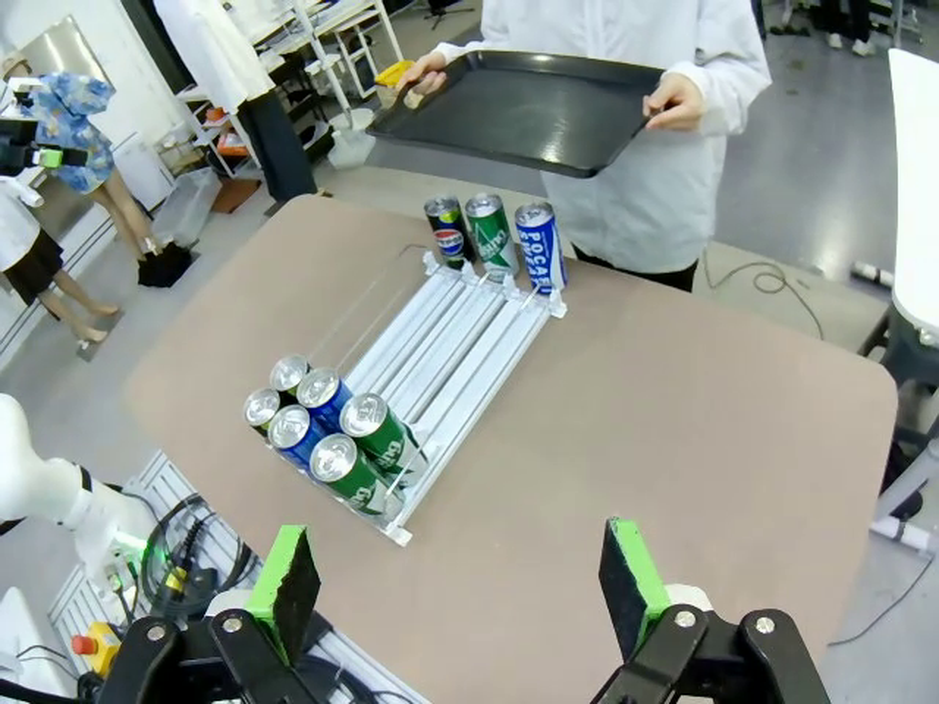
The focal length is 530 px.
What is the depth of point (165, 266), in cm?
266.6
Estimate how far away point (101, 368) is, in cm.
250.9
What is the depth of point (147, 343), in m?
2.480
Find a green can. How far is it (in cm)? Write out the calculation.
Location: (367, 421)
Edges: (368, 454), (402, 423)
Size in pixels = √((402 − 368)² + (454 − 423)²) = 46 px
Physical size ≈ 4.8 cm
Distance from the camera = focal length × physical size / size in pixels = 530 × 4.8 / 46 = 55.3 cm
